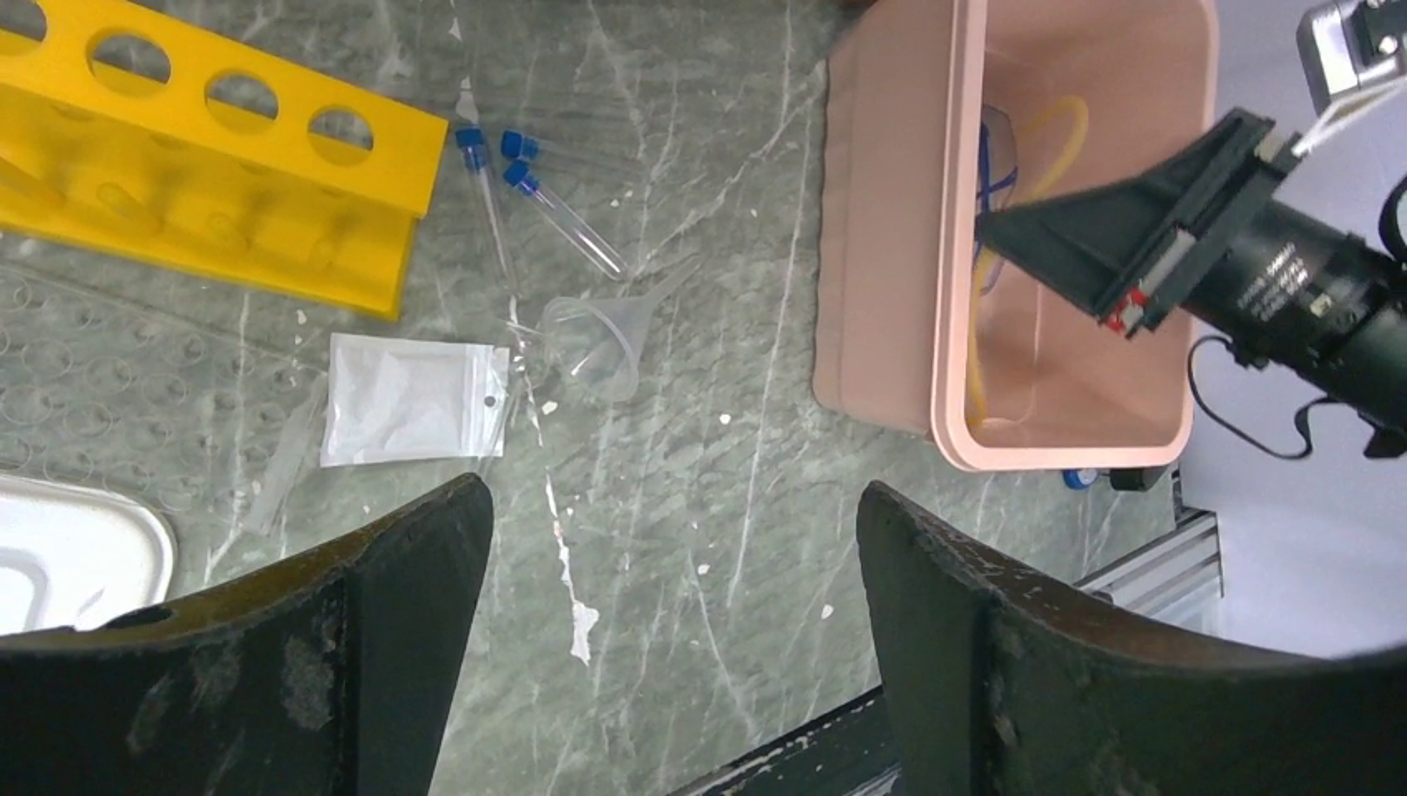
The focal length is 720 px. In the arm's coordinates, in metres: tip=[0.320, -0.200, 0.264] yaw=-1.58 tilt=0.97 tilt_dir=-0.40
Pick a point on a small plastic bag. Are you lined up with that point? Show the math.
Small plastic bag: pixel (417, 393)
Going straight down, the gripper lands at: (454, 427)
Offset right in the image ≈ -0.020 m
Offset up in the image ≈ 0.017 m
Image right, in the arm's axes = (cos(yaw), sin(yaw)) = (cos(-1.58), sin(-1.58)) = (-0.009, -1.000)
Image up, in the arm's axes = (-sin(yaw), cos(yaw)) = (1.000, -0.009)
Move = offset right * image right + offset up * image up = -0.020 * (-0.009, -1.000) + 0.017 * (1.000, -0.009) = (0.017, 0.020) m
Target = tip + move = (0.320, -0.200) + (0.017, 0.020) = (0.337, -0.180) m
Distance to move = sqrt(0.017^2 + 0.020^2) = 0.026 m
Lined up (within 0.02 m)? 0.026 >= 0.02, so no
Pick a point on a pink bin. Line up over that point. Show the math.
Pink bin: pixel (934, 57)
Going straight down, the gripper lands at: (454, 427)
Offset right in the image ≈ 0.209 m
Offset up in the image ≈ 0.189 m
Image right, in the arm's axes = (cos(yaw), sin(yaw)) = (cos(-1.58), sin(-1.58)) = (-0.009, -1.000)
Image up, in the arm's axes = (-sin(yaw), cos(yaw)) = (1.000, -0.009)
Move = offset right * image right + offset up * image up = 0.209 * (-0.009, -1.000) + 0.189 * (1.000, -0.009) = (0.187, -0.211) m
Target = tip + move = (0.320, -0.200) + (0.187, -0.211) = (0.507, -0.411) m
Distance to move = sqrt(0.187^2 + (-0.211)^2) = 0.282 m
Already lined up (within 0.02 m)? 0.282 >= 0.02, so no
